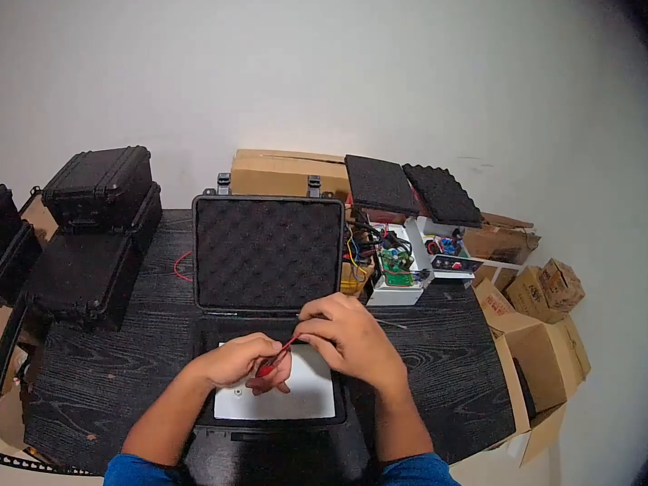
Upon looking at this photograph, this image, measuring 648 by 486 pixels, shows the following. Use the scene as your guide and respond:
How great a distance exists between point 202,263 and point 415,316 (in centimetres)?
53.1

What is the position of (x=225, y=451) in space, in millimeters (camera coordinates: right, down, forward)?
(-155, 368, 365)

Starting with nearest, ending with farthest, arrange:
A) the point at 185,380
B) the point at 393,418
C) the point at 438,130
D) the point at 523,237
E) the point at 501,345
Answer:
the point at 185,380, the point at 393,418, the point at 501,345, the point at 523,237, the point at 438,130

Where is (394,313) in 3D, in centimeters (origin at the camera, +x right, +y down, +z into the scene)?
(18.6, 17.5, 68.1)

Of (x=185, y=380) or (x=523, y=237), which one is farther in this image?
(x=523, y=237)

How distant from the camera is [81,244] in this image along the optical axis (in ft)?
1.567

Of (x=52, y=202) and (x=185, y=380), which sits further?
(x=52, y=202)

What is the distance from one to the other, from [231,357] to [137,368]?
32.7 centimetres

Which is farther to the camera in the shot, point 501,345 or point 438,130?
point 438,130

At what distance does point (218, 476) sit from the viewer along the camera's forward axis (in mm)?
350

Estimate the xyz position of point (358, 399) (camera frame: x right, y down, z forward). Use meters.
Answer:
(0.070, 0.266, 0.424)

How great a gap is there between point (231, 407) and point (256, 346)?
0.622 feet

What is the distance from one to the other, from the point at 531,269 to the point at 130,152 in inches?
91.49

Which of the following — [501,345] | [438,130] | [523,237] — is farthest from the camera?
[438,130]

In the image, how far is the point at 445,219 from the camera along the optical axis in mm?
717

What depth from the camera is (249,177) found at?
1.010 meters

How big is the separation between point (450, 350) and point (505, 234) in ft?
4.291

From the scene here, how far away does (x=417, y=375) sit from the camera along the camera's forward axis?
1.882ft

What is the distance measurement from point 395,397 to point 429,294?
465mm

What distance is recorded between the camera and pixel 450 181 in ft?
2.715

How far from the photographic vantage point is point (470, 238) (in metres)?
1.472

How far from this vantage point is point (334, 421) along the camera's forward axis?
0.413 metres

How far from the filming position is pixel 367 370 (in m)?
0.321
